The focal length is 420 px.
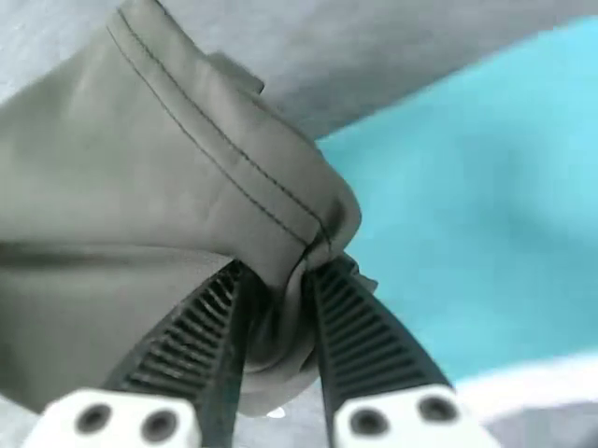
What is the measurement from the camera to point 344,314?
0.341ft

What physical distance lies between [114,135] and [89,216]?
2.8cm

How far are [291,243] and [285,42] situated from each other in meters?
0.160

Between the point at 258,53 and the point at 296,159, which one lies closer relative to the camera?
the point at 296,159

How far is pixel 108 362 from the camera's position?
0.513ft

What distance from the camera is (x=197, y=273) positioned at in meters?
0.138

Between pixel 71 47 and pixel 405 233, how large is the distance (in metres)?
0.236

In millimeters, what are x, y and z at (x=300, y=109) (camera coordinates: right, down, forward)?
(4, -62, 245)

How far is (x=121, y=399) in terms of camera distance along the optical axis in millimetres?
77

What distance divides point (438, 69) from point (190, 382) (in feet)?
0.675

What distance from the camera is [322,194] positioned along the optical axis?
0.401 ft

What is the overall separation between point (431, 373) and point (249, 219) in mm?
64

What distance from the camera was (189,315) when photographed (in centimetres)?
10.2

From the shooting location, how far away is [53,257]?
0.499ft

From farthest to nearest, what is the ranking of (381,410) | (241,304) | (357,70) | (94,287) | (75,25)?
1. (75,25)
2. (357,70)
3. (94,287)
4. (241,304)
5. (381,410)

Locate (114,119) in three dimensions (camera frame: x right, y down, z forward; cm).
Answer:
(-5.8, -3.2, 13.8)

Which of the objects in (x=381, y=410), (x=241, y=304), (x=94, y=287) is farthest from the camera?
(x=94, y=287)

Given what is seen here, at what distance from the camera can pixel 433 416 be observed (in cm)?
7.7

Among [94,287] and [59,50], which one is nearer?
[94,287]

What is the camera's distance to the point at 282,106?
247 mm

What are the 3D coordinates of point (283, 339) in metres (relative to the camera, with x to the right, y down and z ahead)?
(-0.003, 0.038, 0.131)

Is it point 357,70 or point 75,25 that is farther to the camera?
point 75,25
